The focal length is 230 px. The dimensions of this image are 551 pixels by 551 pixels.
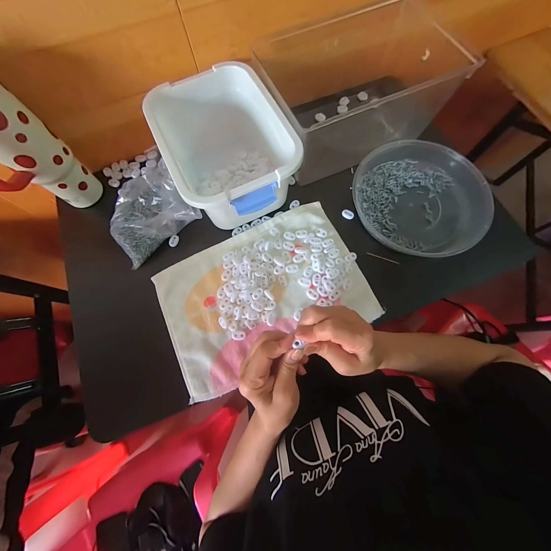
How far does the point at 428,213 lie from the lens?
43.6cm

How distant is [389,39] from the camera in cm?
45.8

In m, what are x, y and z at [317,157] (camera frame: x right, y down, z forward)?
(0.086, -0.243, 0.477)

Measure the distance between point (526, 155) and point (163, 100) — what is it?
164.8 centimetres

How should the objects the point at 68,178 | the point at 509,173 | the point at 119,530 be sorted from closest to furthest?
the point at 68,178
the point at 119,530
the point at 509,173

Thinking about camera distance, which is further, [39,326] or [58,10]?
[39,326]

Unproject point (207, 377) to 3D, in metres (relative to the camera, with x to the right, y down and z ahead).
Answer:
(-0.105, 0.159, 0.361)

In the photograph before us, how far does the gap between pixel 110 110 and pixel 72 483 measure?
1147mm

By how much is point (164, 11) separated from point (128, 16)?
0.048m

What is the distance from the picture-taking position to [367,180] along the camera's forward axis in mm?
453

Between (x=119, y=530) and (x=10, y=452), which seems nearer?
(x=10, y=452)

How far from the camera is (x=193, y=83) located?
1.307 ft

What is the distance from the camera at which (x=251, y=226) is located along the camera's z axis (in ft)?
1.424

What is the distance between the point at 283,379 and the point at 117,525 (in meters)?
0.902

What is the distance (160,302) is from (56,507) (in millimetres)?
866

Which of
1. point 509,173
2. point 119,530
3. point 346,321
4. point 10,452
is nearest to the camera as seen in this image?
point 346,321

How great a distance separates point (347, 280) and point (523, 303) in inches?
43.86

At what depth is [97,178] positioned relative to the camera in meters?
0.470

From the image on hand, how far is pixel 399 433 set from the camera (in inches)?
9.60

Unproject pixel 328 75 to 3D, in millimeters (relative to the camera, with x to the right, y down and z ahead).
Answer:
(110, -417, 482)

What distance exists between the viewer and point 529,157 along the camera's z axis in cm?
113.8

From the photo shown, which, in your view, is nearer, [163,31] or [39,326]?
[163,31]

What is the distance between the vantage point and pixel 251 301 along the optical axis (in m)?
0.382
